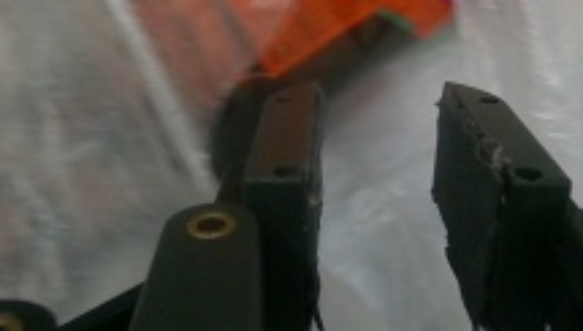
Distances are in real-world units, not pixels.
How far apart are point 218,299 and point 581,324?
41 mm

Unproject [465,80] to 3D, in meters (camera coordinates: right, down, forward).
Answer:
(0.055, -0.027, 0.182)

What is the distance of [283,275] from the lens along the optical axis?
77mm

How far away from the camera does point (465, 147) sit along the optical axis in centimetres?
8.7

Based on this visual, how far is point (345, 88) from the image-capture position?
176 millimetres

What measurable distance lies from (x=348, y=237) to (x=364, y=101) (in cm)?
4.1

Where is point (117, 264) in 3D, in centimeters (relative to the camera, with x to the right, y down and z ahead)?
(-4.2, 2.3, 14.7)

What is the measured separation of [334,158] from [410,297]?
0.141 feet

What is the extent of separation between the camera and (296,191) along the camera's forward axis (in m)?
0.07

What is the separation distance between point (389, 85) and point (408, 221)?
42 mm

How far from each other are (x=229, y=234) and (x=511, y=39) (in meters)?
0.15

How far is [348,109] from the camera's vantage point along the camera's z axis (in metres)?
0.17

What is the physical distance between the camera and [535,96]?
0.18 meters

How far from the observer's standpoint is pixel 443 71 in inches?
7.18

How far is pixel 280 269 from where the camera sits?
0.252ft

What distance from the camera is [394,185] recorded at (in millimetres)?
169

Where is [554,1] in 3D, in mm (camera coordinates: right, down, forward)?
(90, -56, 192)
